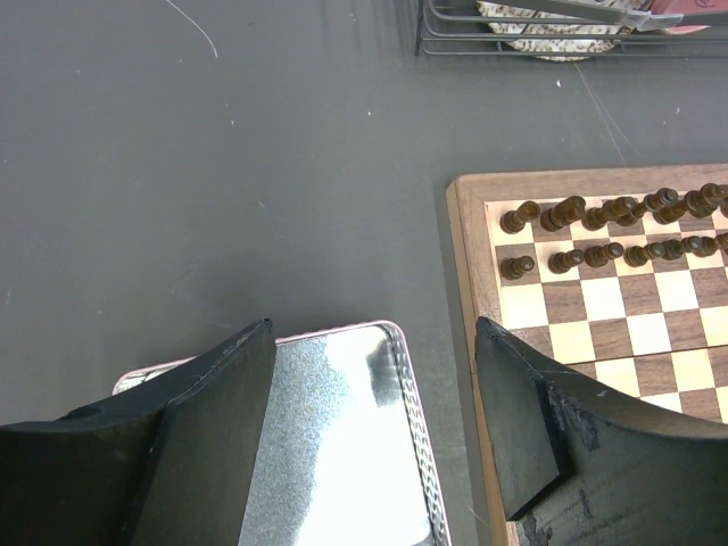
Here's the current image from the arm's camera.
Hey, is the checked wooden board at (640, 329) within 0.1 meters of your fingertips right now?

No.

